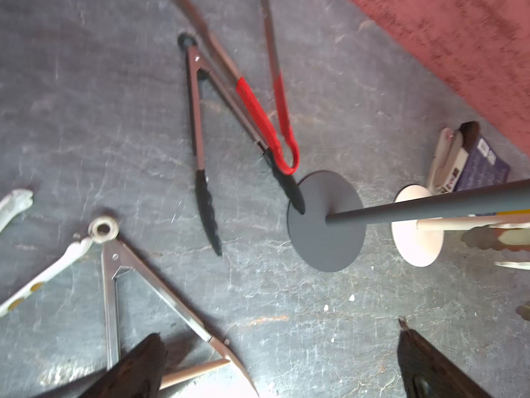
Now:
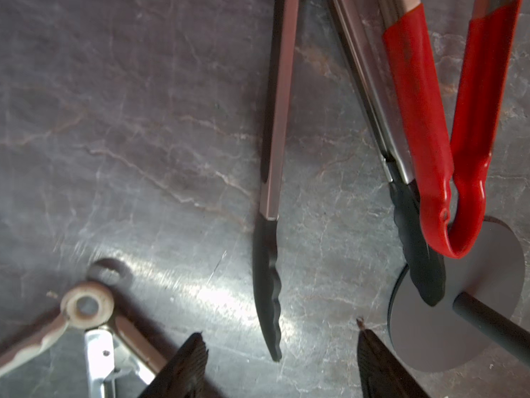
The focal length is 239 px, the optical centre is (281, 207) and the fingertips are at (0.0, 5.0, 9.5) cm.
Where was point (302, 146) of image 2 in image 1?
[213, 142]
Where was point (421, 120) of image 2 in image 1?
[258, 116]
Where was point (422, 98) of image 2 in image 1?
[254, 107]
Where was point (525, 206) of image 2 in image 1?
[345, 164]
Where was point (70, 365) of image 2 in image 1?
[85, 287]
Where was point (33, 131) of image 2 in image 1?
[73, 145]
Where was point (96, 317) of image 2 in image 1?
[109, 234]
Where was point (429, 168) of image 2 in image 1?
[269, 135]
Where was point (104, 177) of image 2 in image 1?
[110, 165]
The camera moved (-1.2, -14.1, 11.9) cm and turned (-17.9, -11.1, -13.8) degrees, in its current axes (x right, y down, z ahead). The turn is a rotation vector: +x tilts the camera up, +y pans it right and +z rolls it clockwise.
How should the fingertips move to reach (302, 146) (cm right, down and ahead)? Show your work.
Same point in image 1: (213, 142)
Lens distortion: small
Without the rotation = (213, 142) rotated by (17.9, 11.1, 13.8) degrees = (283, 44)
Shift in y = 44 - 146 = -102 px
Pixels from centre = 44 - 207 = -163 px
Depth = (focal length × move down - pixels from centre × move ahead) / shift = (239 × (-14.1) - (-163) × 11.9) / (-102) = (-3369.9 - (-1939.7)) / (-102) = -1430.2 / (-102) = 14.0 cm
Right of the camera ≈ 1.2 cm
Down from the camera ≈ -3.4 cm
From the fingertips = (right, down, depth) - fingertips = (1.2, -3.4, 14.0) - (0.0, 5.0, 9.5) = (1.2, -8.4, 4.5) cm
Between the fingers? no
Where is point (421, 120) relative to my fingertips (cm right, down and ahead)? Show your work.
Same point in image 1: (258, 116)
Lens distortion: small, but non-square pixels can throw off triangulation
Depth ≈ 11.9 cm
Right of the camera ≈ 7.0 cm
Down from the camera ≈ -4.1 cm
From the fingertips = (right, down, depth) - fingertips = (7.0, -4.1, 11.9) - (0.0, 5.0, 9.5) = (7.0, -9.1, 2.4) cm
Between the fingers? no
